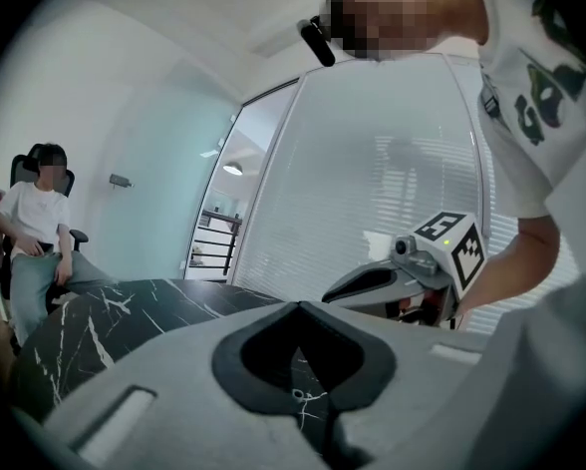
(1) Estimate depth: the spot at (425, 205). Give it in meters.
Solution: About 0.446 m.
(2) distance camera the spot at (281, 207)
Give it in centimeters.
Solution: About 81.0 cm.
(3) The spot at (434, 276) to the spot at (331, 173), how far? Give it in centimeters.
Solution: About 65.5 cm.
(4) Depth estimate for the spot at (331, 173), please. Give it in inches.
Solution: About 26.8 in.
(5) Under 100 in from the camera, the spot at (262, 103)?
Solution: Yes.
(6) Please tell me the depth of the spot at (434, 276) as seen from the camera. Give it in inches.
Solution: About 4.9 in.
